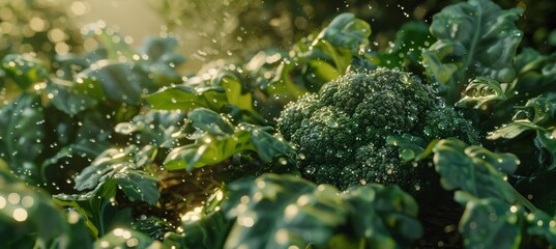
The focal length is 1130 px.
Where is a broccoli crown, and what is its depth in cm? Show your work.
Location: (367, 127)
Edges: (286, 137), (466, 120)
Span in the image = √((466 - 286)² + (137 - 120)²) = 181 px
True span ≈ 16.3 cm
Distance from the camera = focal length × true span / span in the image = 1130 × 16.3 / 181 = 101.8 cm
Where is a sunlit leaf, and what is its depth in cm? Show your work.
Location: (474, 169)
Edges: (434, 155), (514, 190)
Span in the image = √((514 - 434)² + (190 - 155)²) = 87 px
True span ≈ 6.3 cm
Distance from the camera = focal length × true span / span in the image = 1130 × 6.3 / 87 = 81.8 cm
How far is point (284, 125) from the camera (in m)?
1.054
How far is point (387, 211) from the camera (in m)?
0.777
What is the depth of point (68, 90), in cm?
125.8
